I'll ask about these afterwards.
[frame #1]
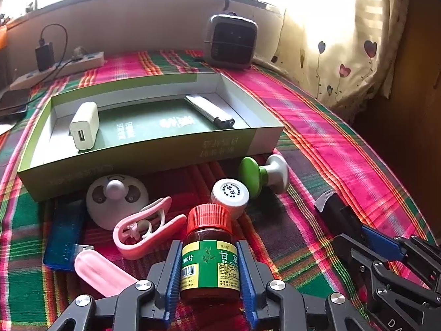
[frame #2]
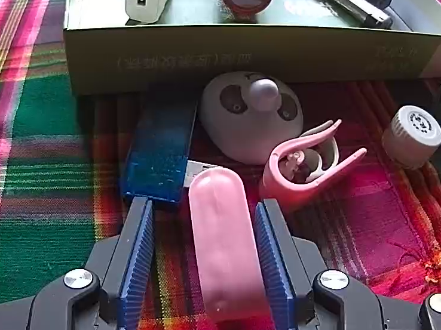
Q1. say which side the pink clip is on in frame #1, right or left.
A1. left

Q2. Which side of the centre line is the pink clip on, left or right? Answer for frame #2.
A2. right

